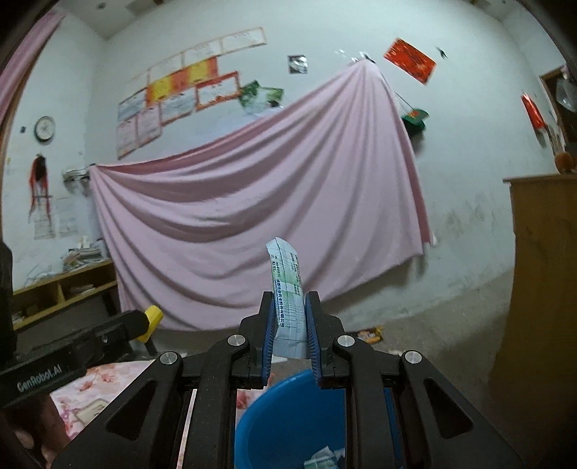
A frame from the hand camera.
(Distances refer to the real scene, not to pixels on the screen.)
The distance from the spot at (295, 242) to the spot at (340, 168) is 40.8 centimetres.
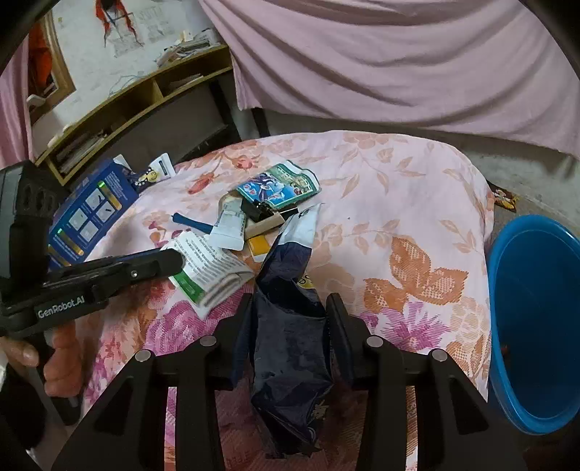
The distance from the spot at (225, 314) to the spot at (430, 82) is 94.4 centimetres.
